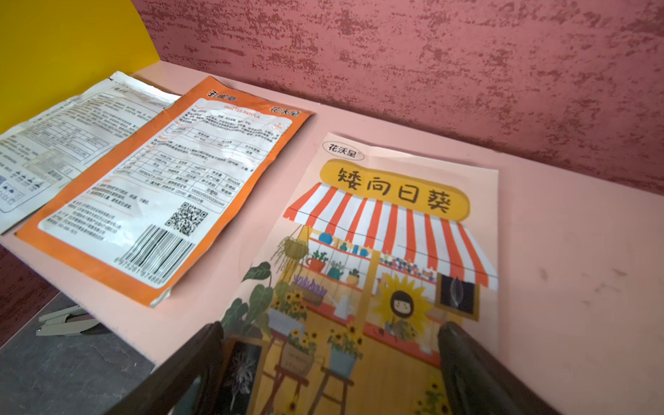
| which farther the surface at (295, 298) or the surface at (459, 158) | surface at (459, 158) |
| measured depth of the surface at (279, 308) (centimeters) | 10 |
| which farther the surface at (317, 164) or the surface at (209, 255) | surface at (317, 164) |
